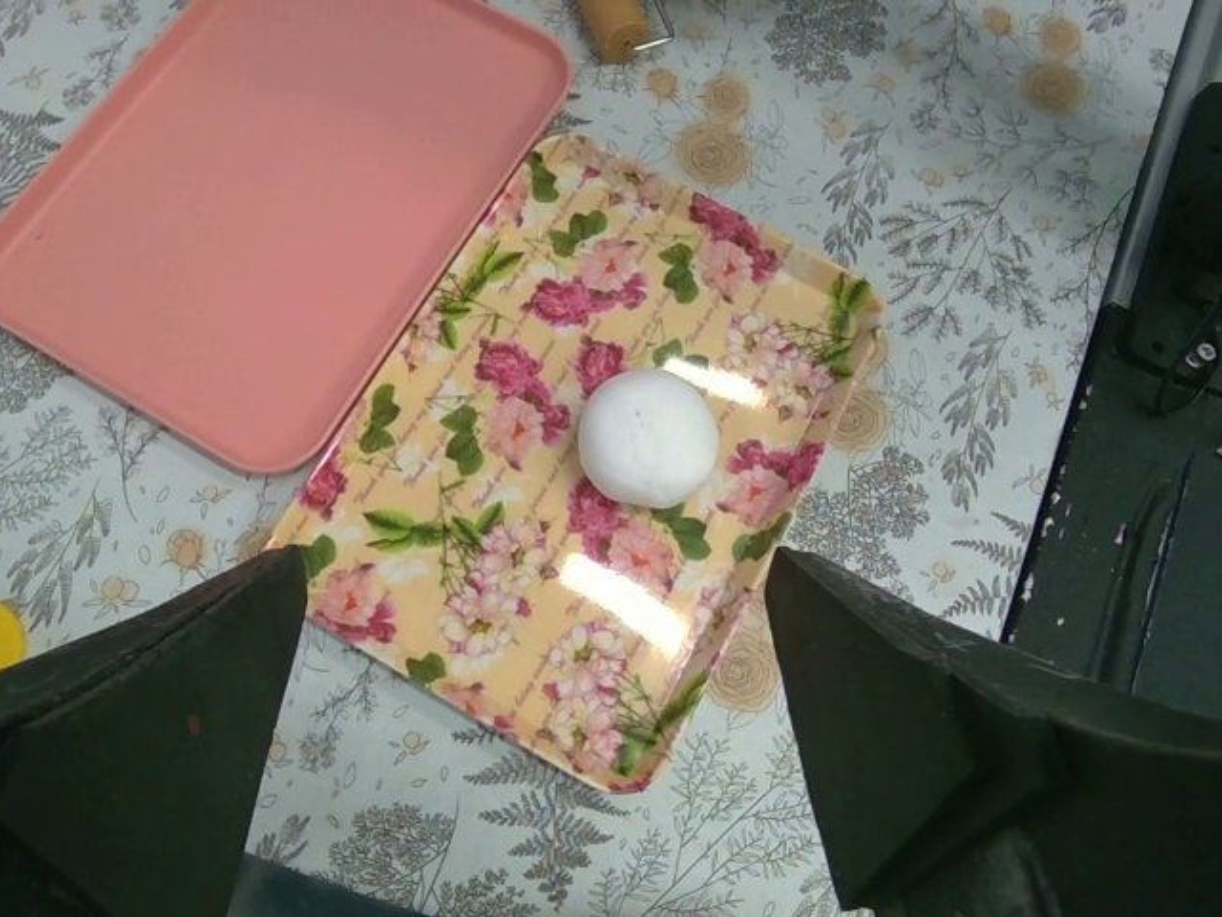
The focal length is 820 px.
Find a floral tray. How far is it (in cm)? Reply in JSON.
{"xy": [547, 600], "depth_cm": 39.9}
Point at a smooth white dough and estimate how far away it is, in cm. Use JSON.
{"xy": [648, 425], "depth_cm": 38.4}
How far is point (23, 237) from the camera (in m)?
0.443
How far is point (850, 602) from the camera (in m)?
0.112
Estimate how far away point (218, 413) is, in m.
0.420
